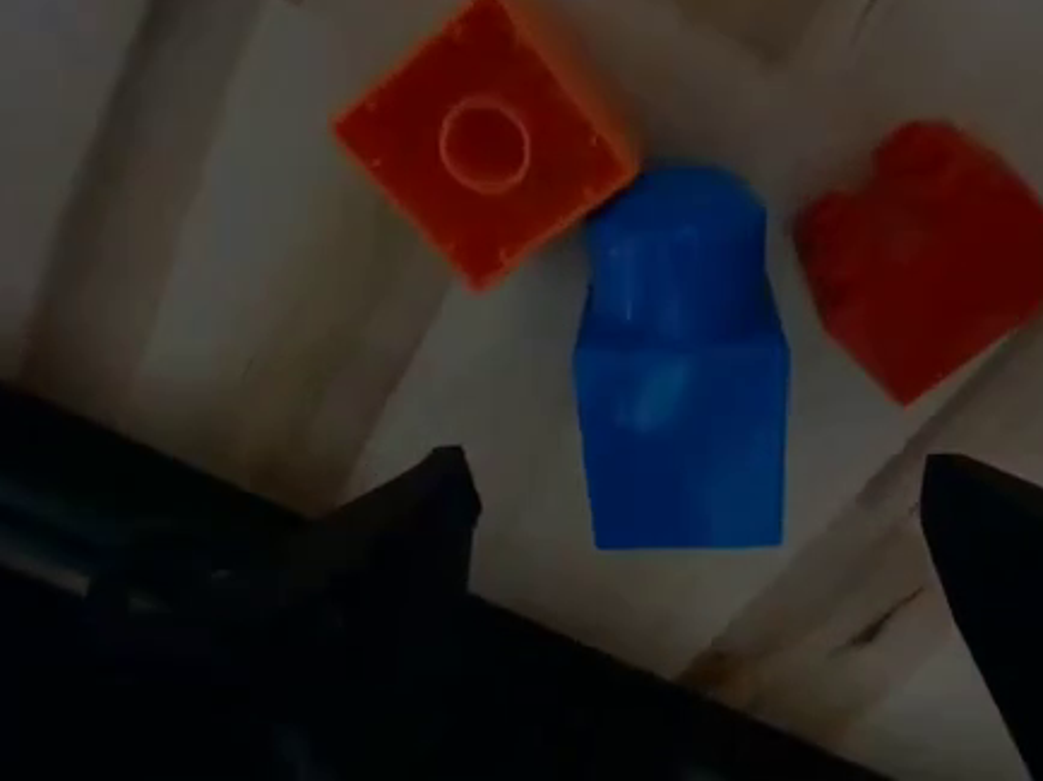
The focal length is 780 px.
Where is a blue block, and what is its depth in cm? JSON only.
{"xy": [678, 344], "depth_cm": 11.0}
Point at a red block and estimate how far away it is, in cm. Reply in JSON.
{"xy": [940, 255], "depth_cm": 10.6}
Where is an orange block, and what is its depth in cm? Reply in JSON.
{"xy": [486, 135], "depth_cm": 10.8}
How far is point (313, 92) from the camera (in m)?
0.127
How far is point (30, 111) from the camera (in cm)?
13.0
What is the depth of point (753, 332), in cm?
10.9
